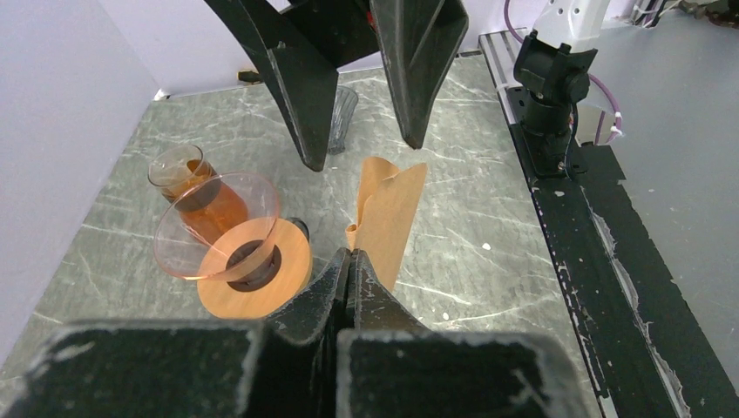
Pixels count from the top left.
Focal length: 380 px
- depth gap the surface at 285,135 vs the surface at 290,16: 454 mm
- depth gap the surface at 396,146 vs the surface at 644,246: 170 mm
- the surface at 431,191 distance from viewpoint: 544 mm
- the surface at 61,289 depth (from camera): 541 mm
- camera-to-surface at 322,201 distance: 564 mm
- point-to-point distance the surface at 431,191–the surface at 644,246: 266 mm
